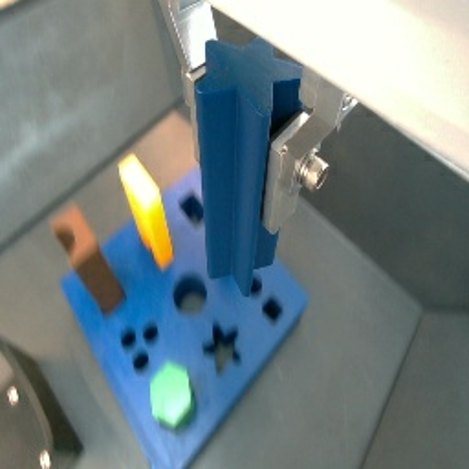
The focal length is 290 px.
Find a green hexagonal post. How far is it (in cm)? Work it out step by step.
Pixel: (171, 398)
Edges: (151, 395), (193, 395)
Size in pixels = 193 - 151 = 42 px
Actual size: about 4.0 cm
Distance from the camera = focal length * actual size / size in pixels = 290 * 4.0 / 42 = 27.6 cm
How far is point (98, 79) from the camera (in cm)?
49.4
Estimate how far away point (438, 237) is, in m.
0.358
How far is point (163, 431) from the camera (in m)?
0.300
